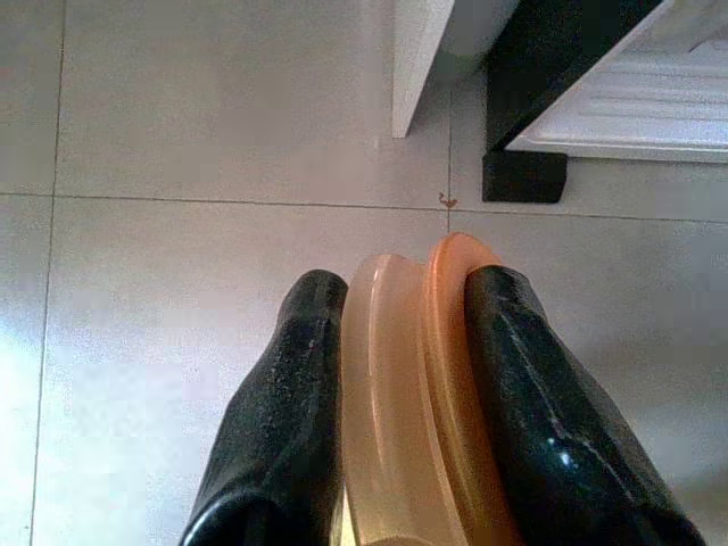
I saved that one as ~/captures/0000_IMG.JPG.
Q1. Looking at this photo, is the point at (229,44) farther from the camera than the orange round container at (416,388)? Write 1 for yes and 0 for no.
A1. 1

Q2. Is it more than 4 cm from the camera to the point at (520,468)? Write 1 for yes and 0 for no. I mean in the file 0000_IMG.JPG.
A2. 1

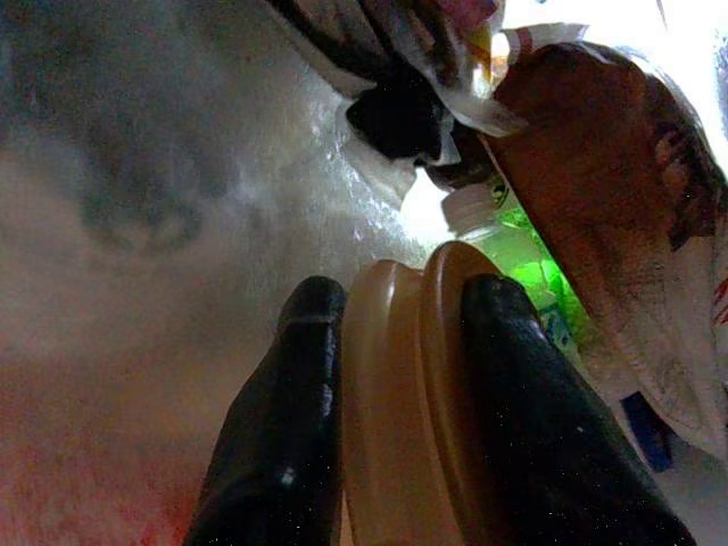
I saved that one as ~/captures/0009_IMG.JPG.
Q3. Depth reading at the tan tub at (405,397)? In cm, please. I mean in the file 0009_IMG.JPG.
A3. about 6.9 cm

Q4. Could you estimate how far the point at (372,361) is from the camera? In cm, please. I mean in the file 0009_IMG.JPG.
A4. about 7.2 cm

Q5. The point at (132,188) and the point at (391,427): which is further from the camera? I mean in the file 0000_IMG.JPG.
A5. the point at (132,188)

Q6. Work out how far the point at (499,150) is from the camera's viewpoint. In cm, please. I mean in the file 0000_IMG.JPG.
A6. about 68.6 cm

